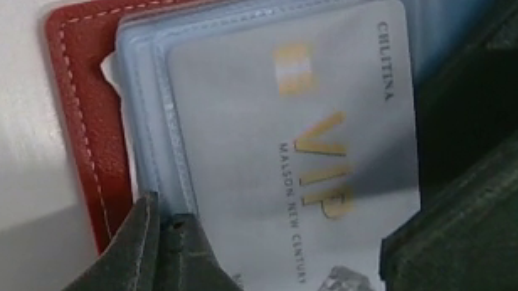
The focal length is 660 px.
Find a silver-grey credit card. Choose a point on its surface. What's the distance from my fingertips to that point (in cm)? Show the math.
Where the fingertips would meet: pixel (174, 229), depth ~ 14.9 cm
Silver-grey credit card: pixel (293, 108), depth ~ 14.5 cm
Ahead = object depth - fingertip depth = 14.5 - 14.9 = -0.4 cm
Right of the fingertips ~ 2.6 cm
Down from the fingertips ~ -2.7 cm
Total distance = sqrt(ahead**2 + right**2 + down**2) = sqrt((-0.4)**2 + 2.6**2 + (-2.7)**2) = 3.8 cm
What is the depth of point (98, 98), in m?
0.142
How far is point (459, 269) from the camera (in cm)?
12.2
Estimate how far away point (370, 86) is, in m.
0.148
